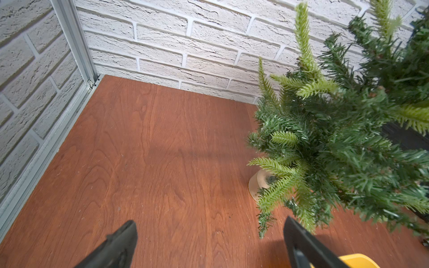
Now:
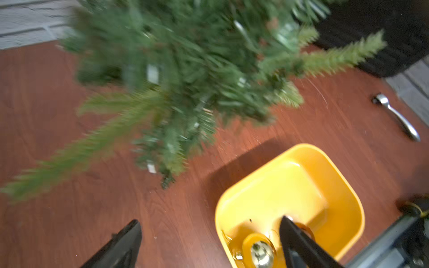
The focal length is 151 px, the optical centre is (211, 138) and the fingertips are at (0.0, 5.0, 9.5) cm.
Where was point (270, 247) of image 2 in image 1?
out of view
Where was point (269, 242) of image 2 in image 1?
out of view
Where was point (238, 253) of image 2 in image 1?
out of view
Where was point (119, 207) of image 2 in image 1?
[191, 234]
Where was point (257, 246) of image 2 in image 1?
out of view
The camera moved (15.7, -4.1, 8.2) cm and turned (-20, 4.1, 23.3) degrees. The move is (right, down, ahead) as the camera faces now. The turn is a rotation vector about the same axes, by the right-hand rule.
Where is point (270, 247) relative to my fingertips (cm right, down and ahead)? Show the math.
Match in image 1: out of view, so can't triangulate
Depth: about 24.4 cm
Right of the camera: about 9.7 cm
Down from the camera: about 16.6 cm
From the fingertips = (right, down, depth) - fingertips = (9.7, 16.6, 24.4) - (0.0, 5.0, 9.5) = (9.7, 11.6, 14.9) cm
Between the fingers? no
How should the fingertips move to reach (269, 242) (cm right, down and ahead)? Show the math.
Match in image 1: out of view, so can't triangulate
Depth: about 24.7 cm
Right of the camera: about 9.5 cm
Down from the camera: about 16.1 cm
From the fingertips = (right, down, depth) - fingertips = (9.5, 16.1, 24.7) - (0.0, 5.0, 9.5) = (9.5, 11.1, 15.2) cm
Between the fingers? no
